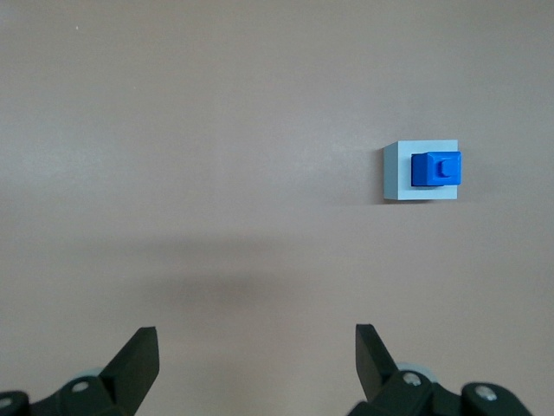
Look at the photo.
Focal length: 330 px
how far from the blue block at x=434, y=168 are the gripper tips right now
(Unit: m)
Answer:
0.378
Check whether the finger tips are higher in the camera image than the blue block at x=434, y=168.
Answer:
no
